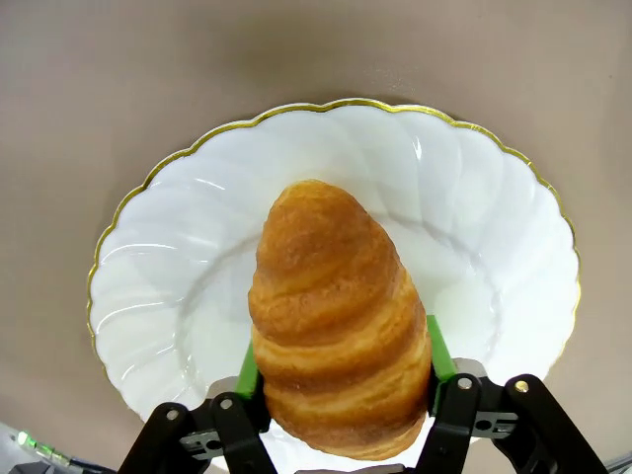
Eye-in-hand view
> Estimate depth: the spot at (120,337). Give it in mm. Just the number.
133
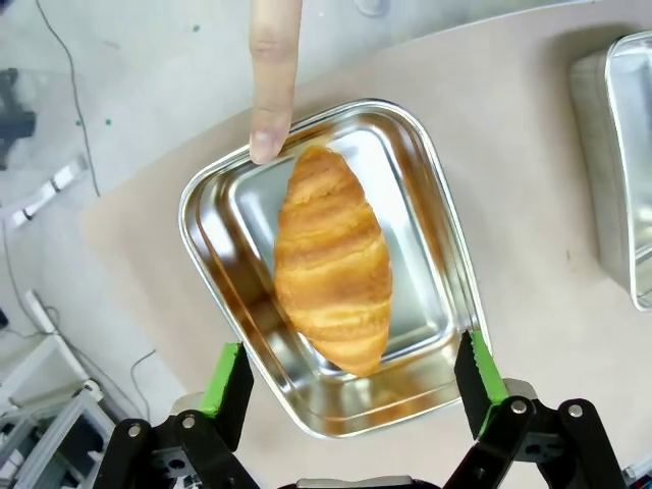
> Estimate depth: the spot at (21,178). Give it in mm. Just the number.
1114
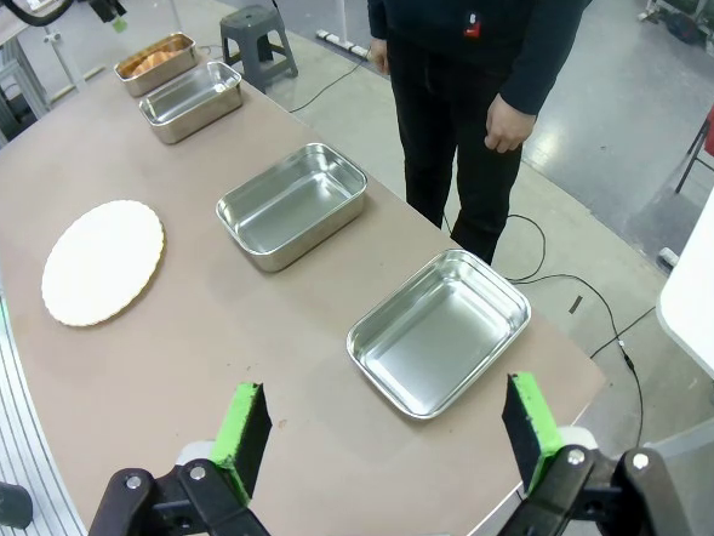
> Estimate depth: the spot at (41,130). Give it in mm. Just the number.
825
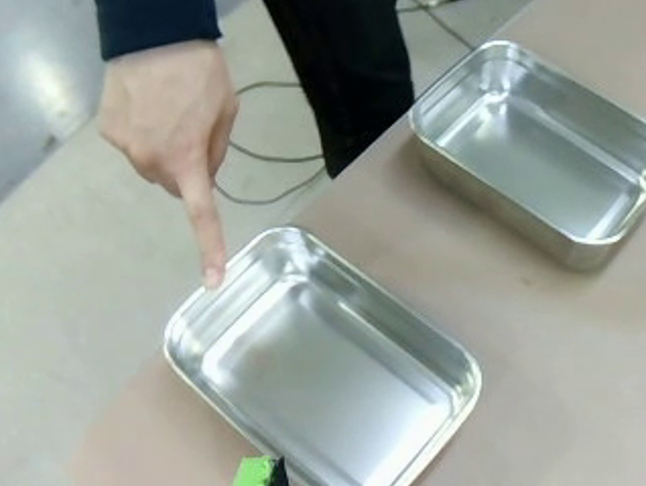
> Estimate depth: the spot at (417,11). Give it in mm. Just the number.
1925
